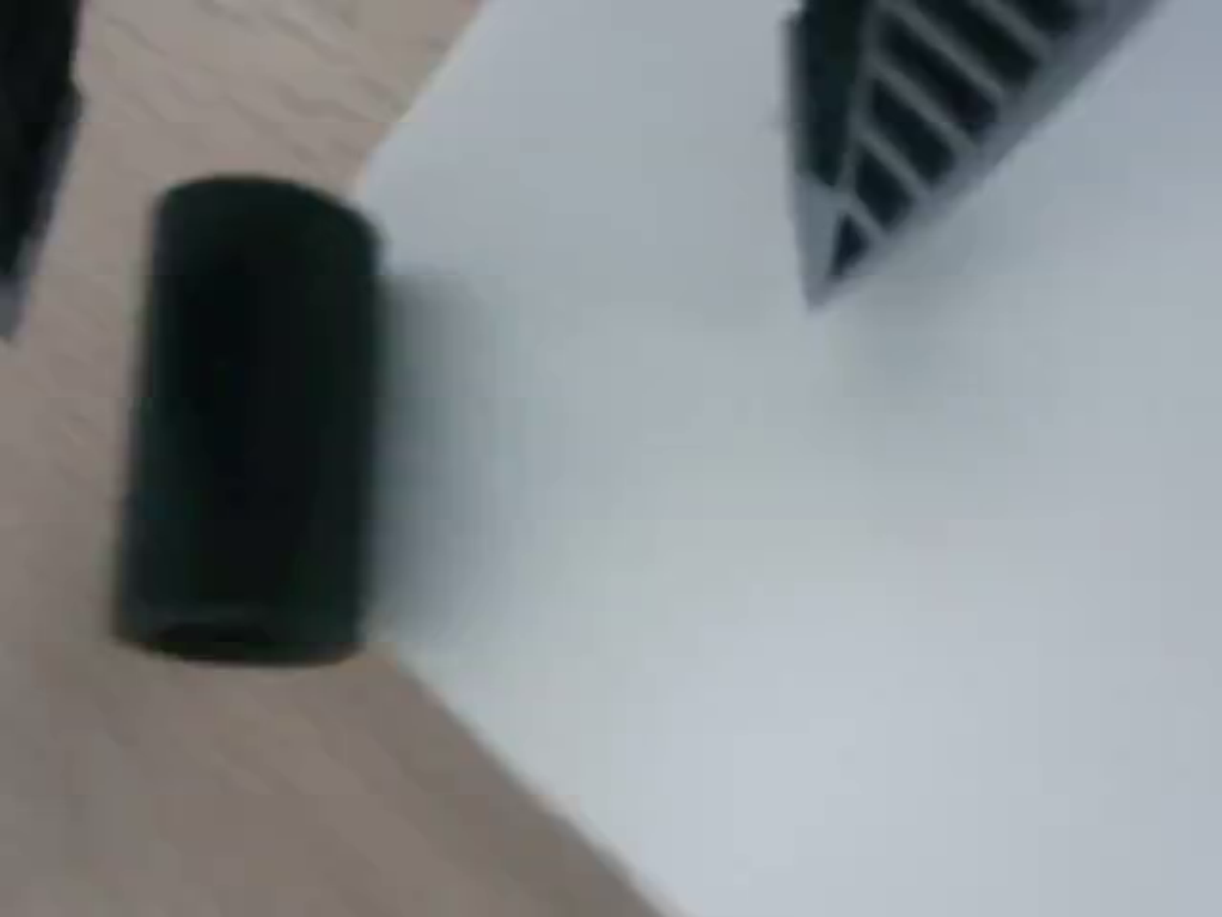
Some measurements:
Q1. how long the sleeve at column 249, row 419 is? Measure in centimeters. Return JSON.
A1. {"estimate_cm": 6}

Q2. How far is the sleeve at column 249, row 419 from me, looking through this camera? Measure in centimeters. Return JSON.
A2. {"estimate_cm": 10}

